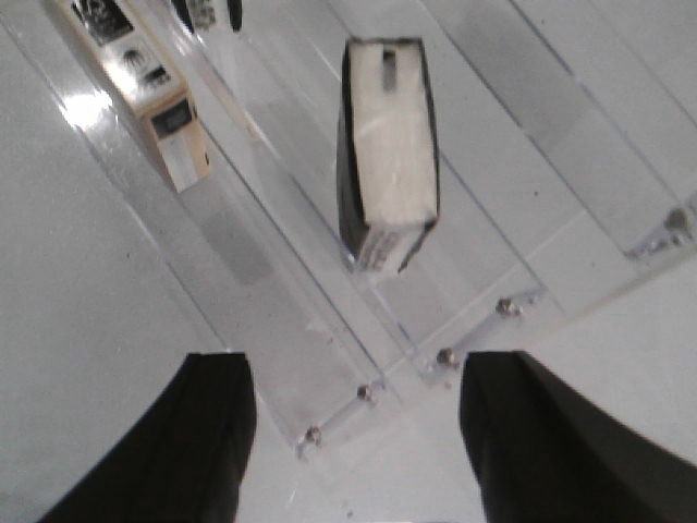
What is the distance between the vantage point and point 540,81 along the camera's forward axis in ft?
1.12

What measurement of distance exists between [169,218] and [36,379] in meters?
0.10

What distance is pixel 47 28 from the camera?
298mm

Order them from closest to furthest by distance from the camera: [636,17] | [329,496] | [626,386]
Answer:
[329,496] < [626,386] < [636,17]

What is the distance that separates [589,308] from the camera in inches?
12.14

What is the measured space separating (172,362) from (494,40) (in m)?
0.27

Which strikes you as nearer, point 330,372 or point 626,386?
point 330,372

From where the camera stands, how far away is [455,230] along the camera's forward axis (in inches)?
12.14

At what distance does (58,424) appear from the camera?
25.6cm

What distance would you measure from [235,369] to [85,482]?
0.112 ft

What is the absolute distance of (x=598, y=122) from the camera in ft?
1.11

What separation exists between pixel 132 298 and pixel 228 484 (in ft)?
0.67

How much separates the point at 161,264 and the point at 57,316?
55 mm

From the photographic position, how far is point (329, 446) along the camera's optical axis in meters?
0.27

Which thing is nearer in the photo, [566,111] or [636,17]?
[566,111]

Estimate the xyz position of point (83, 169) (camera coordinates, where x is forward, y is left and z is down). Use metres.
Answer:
(0.286, 0.139, -0.042)

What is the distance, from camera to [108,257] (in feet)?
0.91

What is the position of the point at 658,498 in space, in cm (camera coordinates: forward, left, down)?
(6.8, -3.9, 3.1)

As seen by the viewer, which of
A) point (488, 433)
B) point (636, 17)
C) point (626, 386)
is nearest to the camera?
point (488, 433)

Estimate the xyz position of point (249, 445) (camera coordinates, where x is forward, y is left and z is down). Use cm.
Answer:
(11.3, 2.0, 4.1)

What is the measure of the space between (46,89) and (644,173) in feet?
1.16

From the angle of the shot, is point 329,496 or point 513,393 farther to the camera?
point 329,496

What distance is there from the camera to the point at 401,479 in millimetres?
271
